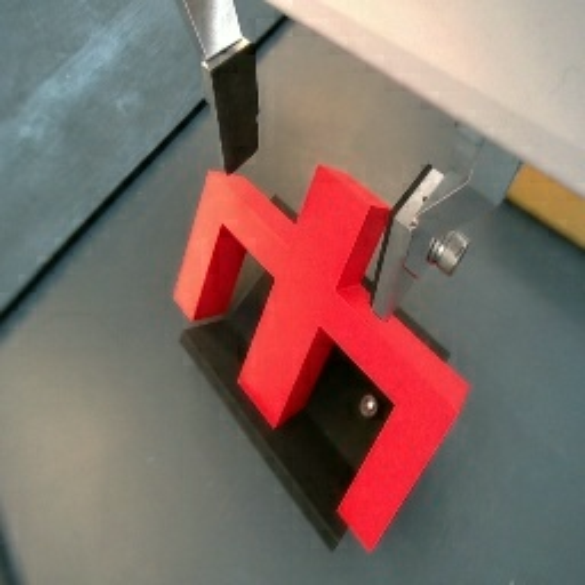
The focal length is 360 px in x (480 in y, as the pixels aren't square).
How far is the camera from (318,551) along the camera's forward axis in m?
0.193

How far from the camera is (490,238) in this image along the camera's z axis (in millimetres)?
238

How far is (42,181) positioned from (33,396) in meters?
0.126

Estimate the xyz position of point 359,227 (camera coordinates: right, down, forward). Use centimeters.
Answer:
(3.2, -2.1, 15.4)

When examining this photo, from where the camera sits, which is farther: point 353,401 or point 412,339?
point 353,401

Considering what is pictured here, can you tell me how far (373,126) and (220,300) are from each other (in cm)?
16.5

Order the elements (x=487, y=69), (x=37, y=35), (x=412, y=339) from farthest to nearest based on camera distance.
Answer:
(x=37, y=35), (x=412, y=339), (x=487, y=69)

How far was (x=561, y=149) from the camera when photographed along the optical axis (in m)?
0.060

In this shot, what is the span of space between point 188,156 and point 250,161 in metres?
0.058

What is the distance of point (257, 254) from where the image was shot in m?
0.187

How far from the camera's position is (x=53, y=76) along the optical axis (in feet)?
0.924

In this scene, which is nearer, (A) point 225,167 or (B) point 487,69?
(B) point 487,69

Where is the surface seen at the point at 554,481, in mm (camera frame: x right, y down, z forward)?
(141, 74, 185)

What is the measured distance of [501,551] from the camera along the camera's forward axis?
179 mm

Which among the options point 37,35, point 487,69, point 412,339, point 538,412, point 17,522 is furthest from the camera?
point 37,35

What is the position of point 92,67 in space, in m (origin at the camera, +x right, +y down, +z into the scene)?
(-0.160, -0.139, 0.291)

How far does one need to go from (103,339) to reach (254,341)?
0.138 meters

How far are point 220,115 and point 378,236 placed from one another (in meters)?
0.083

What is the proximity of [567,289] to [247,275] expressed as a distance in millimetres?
207

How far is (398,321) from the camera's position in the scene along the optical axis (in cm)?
17.1

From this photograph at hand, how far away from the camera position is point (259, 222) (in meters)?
0.185

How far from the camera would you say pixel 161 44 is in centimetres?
30.9
